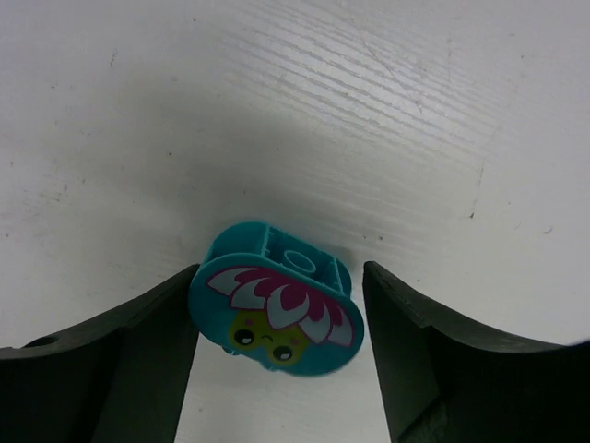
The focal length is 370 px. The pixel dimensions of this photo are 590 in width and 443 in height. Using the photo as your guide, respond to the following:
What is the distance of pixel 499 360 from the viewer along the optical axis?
50 mm

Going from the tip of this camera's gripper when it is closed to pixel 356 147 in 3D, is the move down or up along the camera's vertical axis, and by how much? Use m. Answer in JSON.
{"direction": "up", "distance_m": 0.051}

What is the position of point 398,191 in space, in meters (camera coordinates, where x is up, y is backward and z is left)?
(0.014, -0.155, -0.043)

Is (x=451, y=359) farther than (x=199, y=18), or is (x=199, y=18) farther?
(x=199, y=18)

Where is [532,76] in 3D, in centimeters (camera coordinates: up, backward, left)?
(5.9, -14.4, -9.4)

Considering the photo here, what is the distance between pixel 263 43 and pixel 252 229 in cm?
7.2

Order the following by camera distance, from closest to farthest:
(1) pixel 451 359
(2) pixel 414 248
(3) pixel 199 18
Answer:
(1) pixel 451 359 → (3) pixel 199 18 → (2) pixel 414 248

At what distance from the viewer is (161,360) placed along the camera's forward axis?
0.101 m

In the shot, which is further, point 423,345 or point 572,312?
point 572,312

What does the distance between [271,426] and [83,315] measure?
0.107 m

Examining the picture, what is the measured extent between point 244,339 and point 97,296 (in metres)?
0.086

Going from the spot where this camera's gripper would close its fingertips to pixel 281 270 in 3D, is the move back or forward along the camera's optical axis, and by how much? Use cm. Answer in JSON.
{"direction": "back", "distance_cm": 3.5}

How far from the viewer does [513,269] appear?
0.548 feet

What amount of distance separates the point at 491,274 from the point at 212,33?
6.20 inches

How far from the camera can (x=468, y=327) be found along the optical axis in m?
0.081

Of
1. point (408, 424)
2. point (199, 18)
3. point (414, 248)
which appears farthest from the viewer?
point (414, 248)

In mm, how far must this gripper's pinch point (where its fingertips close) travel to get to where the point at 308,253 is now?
13

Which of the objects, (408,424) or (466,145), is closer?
(408,424)

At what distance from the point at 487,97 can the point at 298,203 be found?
3.45 inches

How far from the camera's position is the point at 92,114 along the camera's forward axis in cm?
14.2

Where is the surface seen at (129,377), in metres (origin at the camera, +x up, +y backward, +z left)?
(-0.035, -0.083, 0.038)

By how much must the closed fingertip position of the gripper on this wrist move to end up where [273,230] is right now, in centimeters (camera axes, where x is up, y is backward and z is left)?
(1.7, -0.3, 0.5)

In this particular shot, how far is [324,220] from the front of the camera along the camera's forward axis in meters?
0.157

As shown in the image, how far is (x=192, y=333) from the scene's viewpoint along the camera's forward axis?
0.425 feet

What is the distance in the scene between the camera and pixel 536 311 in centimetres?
17.4

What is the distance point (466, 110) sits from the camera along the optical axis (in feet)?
0.481

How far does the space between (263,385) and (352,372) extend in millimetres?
45
